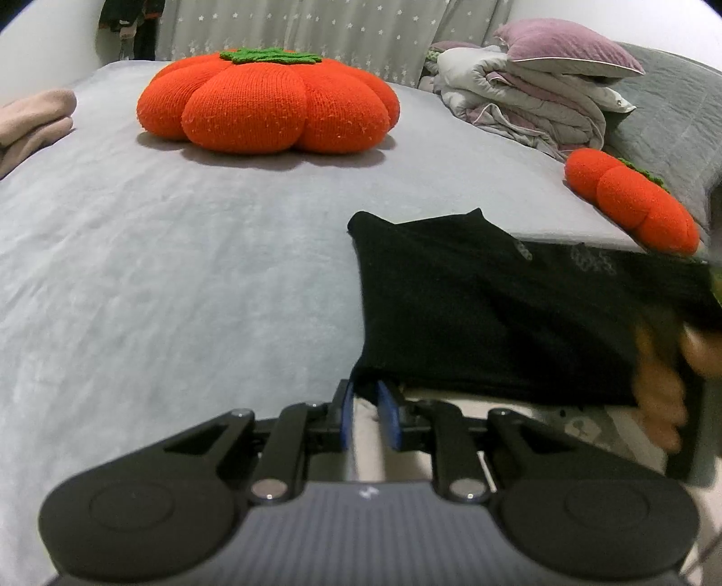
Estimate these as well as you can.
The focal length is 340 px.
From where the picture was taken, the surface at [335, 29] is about 159.6cm away.
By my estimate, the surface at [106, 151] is 28.8cm from the camera.
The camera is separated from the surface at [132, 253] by 19.1cm.
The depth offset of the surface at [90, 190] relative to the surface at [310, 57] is -15.5cm.
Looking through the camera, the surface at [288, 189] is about 29.4cm away.
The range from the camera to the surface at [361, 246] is 23.7cm.
